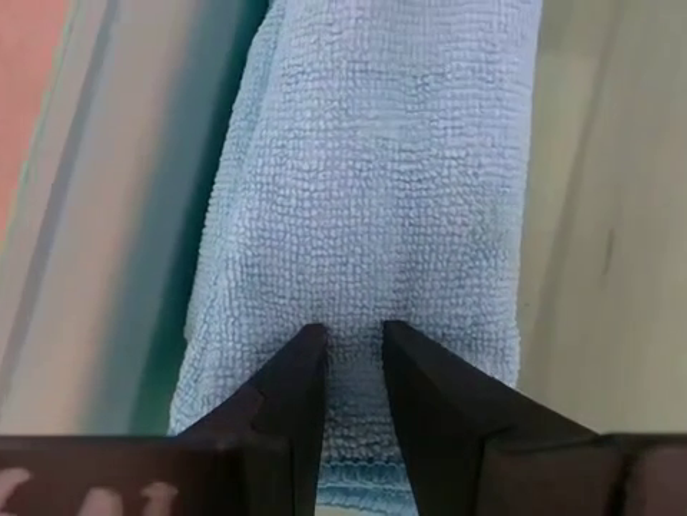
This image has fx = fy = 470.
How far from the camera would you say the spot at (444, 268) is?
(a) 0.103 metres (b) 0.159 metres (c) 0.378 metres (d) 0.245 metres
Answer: (a)
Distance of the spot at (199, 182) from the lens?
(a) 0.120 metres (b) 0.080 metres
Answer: (a)
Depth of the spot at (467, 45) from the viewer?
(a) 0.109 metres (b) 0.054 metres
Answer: (a)
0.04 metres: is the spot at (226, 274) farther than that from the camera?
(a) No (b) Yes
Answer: (b)
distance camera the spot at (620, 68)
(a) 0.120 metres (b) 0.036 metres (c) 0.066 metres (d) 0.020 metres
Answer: (a)
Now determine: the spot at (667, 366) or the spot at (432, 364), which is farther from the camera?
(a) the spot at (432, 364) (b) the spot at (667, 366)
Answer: (b)
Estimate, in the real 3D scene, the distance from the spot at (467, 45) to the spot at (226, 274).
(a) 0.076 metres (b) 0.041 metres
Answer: (a)
